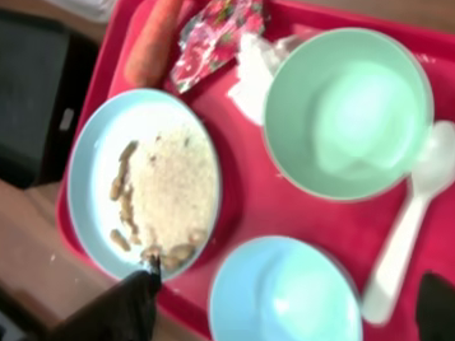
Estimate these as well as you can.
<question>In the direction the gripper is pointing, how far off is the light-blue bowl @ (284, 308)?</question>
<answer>7.0 inches</answer>
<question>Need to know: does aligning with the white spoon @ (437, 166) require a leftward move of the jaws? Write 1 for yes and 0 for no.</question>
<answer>0</answer>
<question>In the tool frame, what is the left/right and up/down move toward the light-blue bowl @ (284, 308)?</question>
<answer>0.1 inches left / 7.7 inches down</answer>
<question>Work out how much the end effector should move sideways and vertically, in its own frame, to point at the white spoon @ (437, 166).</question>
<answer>4.1 inches right / 2.5 inches down</answer>
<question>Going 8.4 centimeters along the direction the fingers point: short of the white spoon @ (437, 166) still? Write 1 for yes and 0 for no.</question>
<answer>1</answer>
